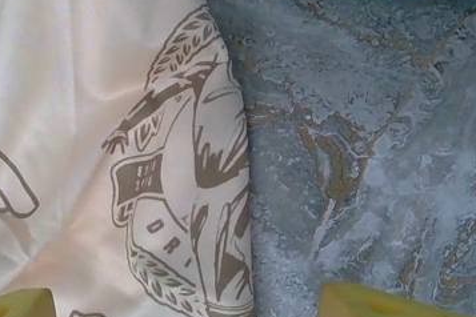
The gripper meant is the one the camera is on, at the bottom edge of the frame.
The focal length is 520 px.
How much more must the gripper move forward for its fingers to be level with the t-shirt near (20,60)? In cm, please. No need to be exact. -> About 12 centimetres, forward only.
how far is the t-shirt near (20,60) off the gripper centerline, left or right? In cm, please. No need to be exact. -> Probably 6 centimetres to the left.
